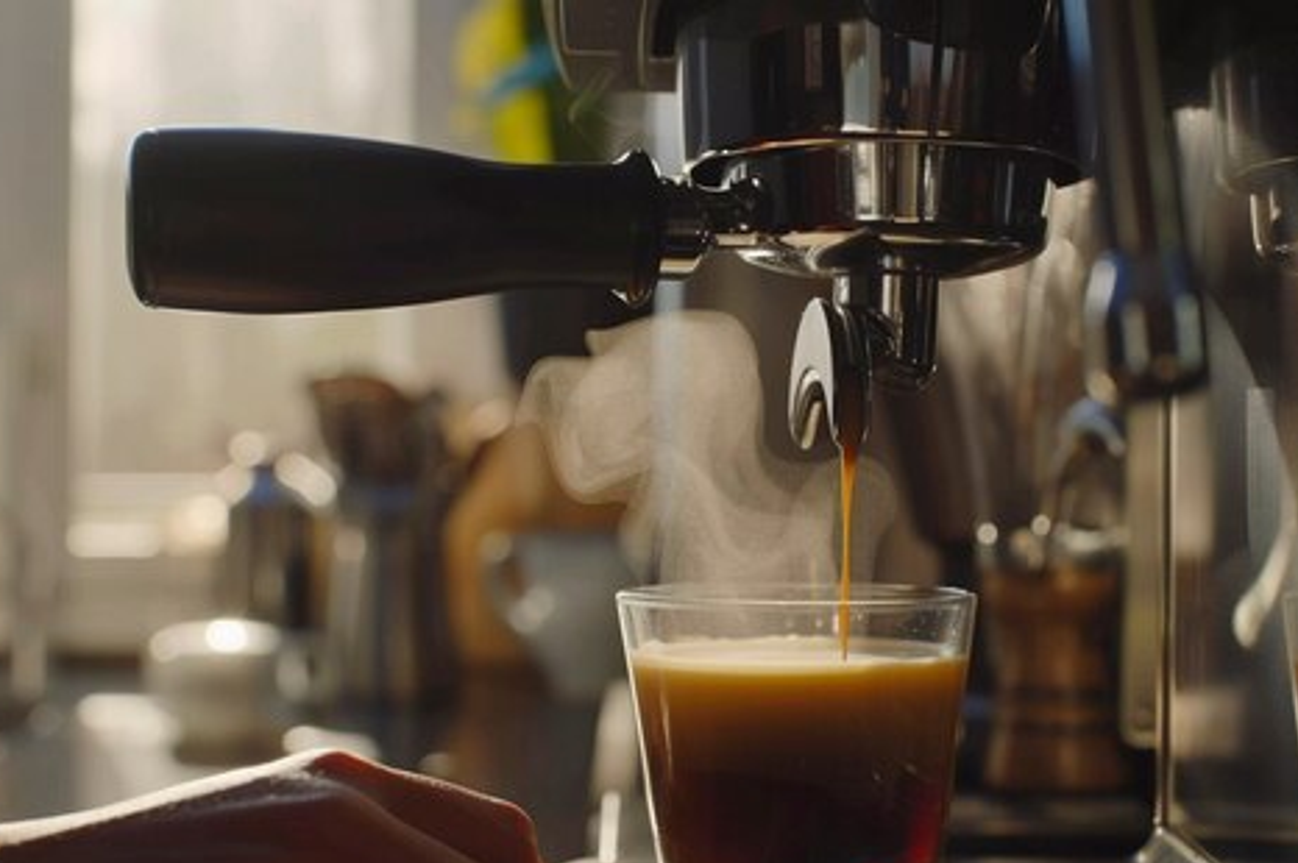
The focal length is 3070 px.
the machine lever overall length (centimeters) = 11.4
the machine lever grip opening (centimeters) = 3.4
distance from camera to the small white bowl (centimeters) = 125.9
